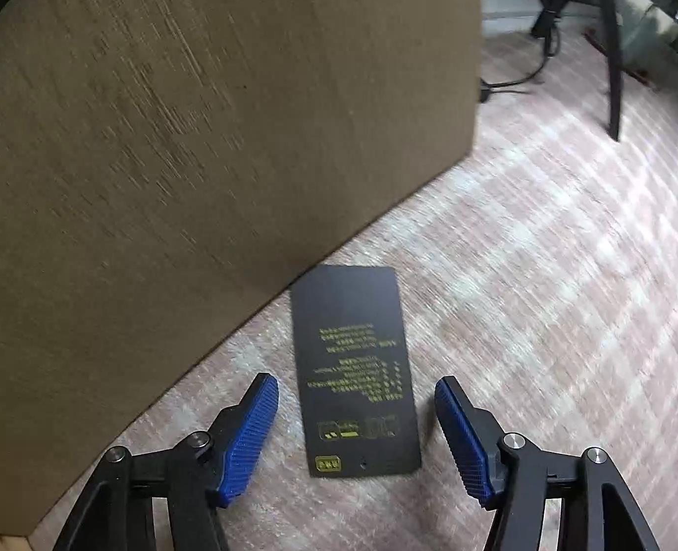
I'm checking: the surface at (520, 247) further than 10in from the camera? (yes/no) no
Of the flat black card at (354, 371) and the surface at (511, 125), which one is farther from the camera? The surface at (511, 125) is further.
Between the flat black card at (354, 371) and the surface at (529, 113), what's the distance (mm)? ~221mm
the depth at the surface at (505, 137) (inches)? About 6.6in from the camera.
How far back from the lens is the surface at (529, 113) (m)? Looks like 0.174m.
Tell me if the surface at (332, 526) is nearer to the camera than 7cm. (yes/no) no
